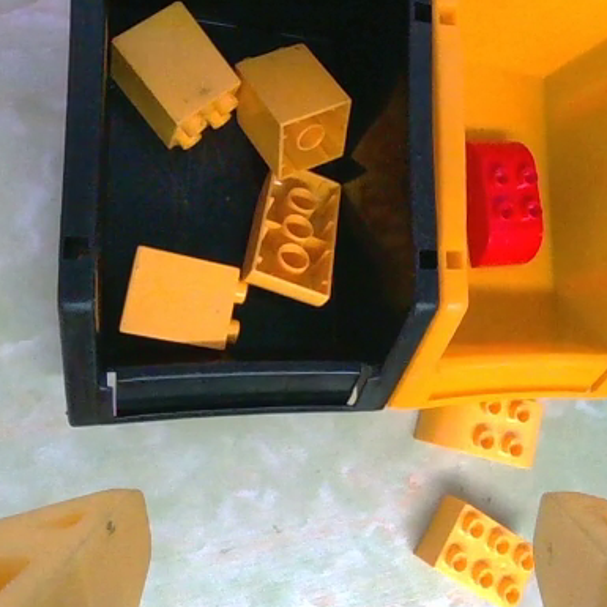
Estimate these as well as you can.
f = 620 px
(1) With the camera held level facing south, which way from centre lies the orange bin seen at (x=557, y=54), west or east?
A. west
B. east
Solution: A.
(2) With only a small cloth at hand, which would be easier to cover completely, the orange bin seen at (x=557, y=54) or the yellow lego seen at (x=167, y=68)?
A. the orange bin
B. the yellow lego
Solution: B.
